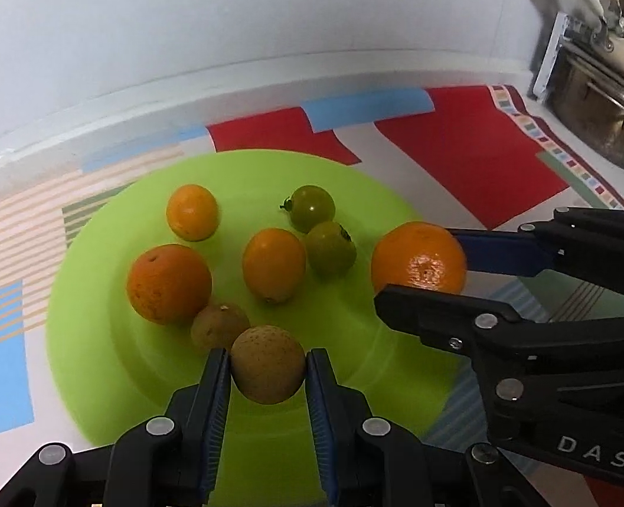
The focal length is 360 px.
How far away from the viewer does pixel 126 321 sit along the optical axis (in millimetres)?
164

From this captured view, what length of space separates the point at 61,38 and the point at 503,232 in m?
0.287

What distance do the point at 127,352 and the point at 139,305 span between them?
0.026 m

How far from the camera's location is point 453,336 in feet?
0.344

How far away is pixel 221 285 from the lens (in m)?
0.190

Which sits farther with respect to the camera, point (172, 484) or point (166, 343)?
point (166, 343)

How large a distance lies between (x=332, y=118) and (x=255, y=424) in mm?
261

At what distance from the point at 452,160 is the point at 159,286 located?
10.59 inches

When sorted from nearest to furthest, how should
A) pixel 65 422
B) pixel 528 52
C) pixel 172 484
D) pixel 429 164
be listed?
pixel 172 484
pixel 65 422
pixel 429 164
pixel 528 52

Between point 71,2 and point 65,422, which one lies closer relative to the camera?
point 65,422

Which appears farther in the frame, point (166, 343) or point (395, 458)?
point (166, 343)

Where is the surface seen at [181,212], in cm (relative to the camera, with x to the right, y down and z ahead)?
(-7.2, -2.3, 19.2)

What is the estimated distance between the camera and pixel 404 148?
1.006 feet

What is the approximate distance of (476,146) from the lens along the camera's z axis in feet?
1.079

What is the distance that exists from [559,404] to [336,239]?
0.139 meters

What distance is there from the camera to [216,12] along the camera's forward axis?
224 mm

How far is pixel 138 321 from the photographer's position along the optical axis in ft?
0.547

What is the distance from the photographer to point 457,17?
1.096ft

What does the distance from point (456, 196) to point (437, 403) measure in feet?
0.589

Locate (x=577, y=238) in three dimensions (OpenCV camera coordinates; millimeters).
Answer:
(107, -7, 117)

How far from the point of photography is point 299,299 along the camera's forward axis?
190 millimetres

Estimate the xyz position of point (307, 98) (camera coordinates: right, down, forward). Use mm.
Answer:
(-1, -140, 307)

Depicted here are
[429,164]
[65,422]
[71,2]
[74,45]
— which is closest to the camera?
[65,422]
